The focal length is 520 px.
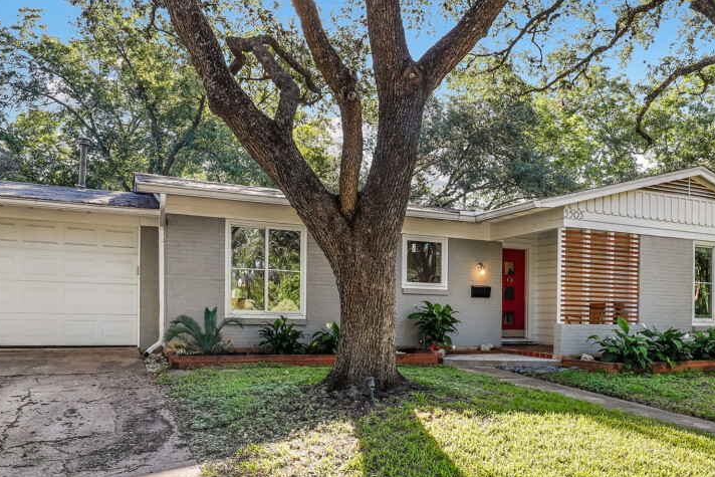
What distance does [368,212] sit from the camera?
541cm

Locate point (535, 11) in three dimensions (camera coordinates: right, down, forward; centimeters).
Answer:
(318, -399, 919)

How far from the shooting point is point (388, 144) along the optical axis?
5.47 m

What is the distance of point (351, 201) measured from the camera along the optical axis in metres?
5.45

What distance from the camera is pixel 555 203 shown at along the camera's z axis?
28.5 feet

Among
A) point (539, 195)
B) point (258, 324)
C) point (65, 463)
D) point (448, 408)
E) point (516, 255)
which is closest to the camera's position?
point (65, 463)

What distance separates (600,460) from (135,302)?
7935mm

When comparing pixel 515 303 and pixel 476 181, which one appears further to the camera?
pixel 476 181

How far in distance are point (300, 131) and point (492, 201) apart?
8.93 metres

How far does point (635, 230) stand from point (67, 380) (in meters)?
9.48

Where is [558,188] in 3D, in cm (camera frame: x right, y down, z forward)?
(689, -168, 1743)

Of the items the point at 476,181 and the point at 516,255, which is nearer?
the point at 516,255

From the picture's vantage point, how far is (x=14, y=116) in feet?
59.5

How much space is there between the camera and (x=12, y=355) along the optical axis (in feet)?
26.6

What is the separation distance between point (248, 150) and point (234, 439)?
2.79m

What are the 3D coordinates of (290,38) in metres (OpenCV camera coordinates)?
(-1.09, -3.34, 8.90)

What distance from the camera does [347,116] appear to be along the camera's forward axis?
5.52 metres

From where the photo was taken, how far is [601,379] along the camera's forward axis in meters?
7.46

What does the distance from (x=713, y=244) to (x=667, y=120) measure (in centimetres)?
1144

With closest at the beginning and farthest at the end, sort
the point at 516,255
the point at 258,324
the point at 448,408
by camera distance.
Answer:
the point at 448,408 < the point at 258,324 < the point at 516,255

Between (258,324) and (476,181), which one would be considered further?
(476,181)

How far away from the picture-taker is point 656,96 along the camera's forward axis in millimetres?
9596

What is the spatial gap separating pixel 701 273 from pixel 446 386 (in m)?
7.49
